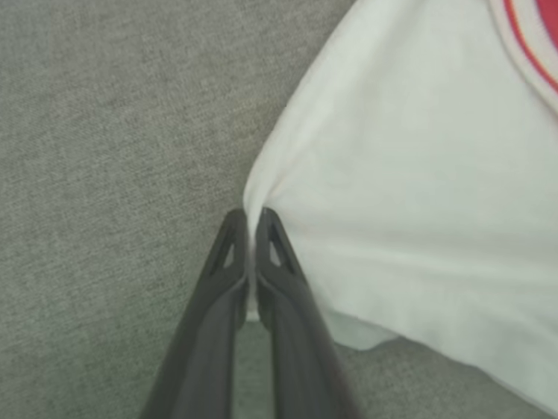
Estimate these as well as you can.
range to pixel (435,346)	11 centimeters
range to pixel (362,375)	11 centimeters
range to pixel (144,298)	11 centimeters
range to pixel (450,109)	12 centimeters
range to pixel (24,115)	11 centimeters
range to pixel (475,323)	11 centimeters
